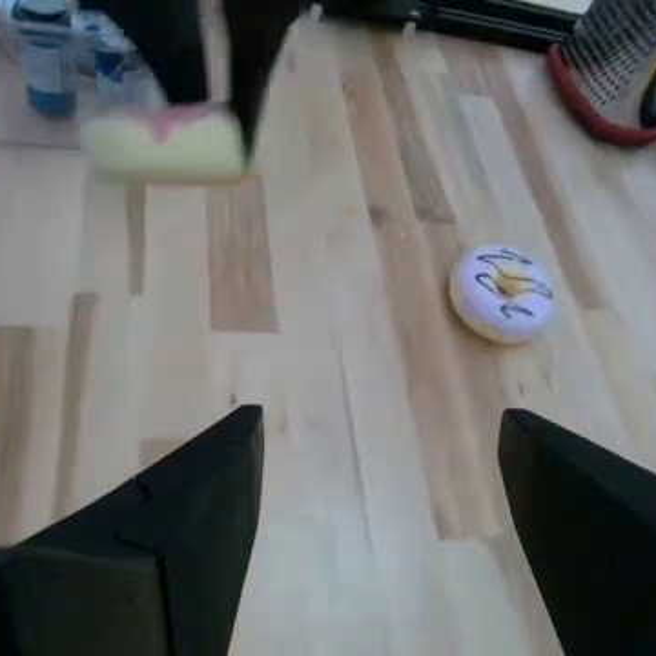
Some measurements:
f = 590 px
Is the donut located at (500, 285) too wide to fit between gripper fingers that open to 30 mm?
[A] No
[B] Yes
[B] Yes
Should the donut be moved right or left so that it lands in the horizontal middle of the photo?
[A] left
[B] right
[A] left
